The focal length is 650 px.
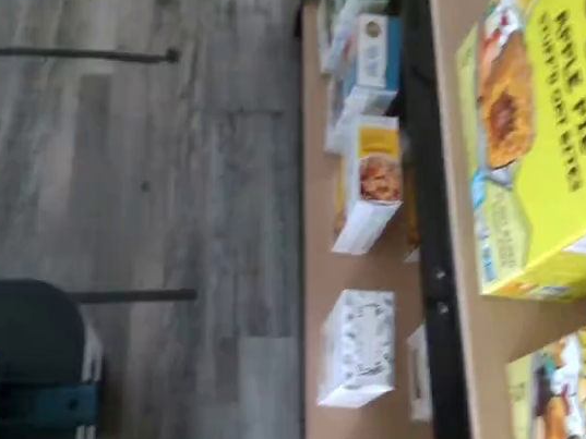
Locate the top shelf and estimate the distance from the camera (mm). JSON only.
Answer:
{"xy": [488, 336], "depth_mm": 337}

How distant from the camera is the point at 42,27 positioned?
126.6 cm

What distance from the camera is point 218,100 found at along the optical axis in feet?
4.042

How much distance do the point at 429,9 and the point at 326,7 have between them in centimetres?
75.6

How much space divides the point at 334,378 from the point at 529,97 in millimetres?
591

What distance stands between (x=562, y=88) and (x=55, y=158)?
1023mm

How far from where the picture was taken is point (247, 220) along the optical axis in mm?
1137

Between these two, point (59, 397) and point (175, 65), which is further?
point (175, 65)

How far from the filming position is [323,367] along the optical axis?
92.7 centimetres

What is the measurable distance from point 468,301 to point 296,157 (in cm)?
87.2

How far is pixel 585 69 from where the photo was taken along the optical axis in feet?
0.865

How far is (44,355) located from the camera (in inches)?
27.23

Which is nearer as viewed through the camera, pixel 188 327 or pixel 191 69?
pixel 188 327

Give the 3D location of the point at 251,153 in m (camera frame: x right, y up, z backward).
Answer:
(-0.075, 0.121, -1.192)

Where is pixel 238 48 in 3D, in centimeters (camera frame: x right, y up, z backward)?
(-10.6, 33.3, -128.5)

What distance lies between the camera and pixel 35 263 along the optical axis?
3.523 ft

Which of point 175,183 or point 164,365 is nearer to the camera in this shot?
point 164,365

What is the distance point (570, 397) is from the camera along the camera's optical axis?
26.4cm
